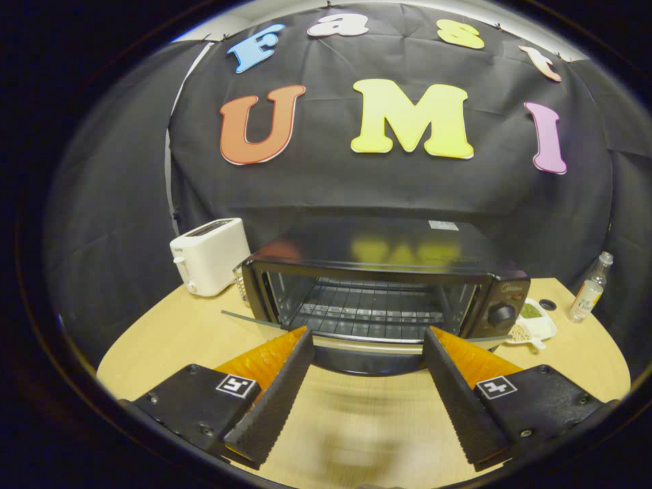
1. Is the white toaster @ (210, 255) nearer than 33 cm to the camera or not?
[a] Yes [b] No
b
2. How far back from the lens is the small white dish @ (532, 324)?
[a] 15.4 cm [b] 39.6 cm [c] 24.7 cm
c
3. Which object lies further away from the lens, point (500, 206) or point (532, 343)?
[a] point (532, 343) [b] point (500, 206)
b
